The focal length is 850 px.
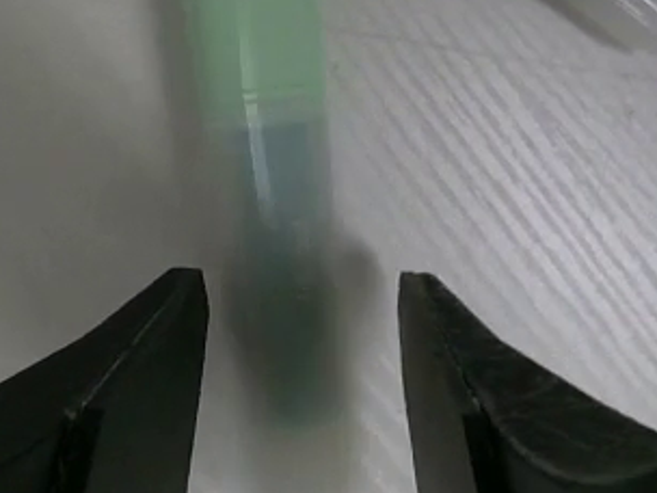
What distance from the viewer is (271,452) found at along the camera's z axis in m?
0.165

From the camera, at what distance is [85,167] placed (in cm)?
15.1

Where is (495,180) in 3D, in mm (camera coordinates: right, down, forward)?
(32, -13, 162)

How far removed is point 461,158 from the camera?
161mm

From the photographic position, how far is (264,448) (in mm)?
165

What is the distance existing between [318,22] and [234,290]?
0.051 metres

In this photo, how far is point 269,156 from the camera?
0.468 feet

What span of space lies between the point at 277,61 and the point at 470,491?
0.290ft

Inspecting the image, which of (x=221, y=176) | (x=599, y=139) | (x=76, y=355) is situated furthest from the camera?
(x=599, y=139)

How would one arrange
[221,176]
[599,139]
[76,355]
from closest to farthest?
[76,355]
[221,176]
[599,139]

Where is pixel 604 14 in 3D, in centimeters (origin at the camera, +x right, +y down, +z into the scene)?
(5.0, -4.2, 15.1)

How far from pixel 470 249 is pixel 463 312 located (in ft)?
0.149

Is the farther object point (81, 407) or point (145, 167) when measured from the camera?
point (145, 167)

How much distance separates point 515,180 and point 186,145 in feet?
0.206

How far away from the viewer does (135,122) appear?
151 mm

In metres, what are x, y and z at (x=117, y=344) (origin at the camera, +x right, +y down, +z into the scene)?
(-0.026, 0.012, 0.107)

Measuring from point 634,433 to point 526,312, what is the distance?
0.294 ft

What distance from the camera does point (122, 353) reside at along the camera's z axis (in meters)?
0.104

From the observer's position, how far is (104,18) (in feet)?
0.483

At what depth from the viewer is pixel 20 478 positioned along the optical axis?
6.6 cm

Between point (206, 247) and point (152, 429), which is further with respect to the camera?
point (206, 247)

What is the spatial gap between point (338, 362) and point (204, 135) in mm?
50

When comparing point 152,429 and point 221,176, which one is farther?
point 221,176
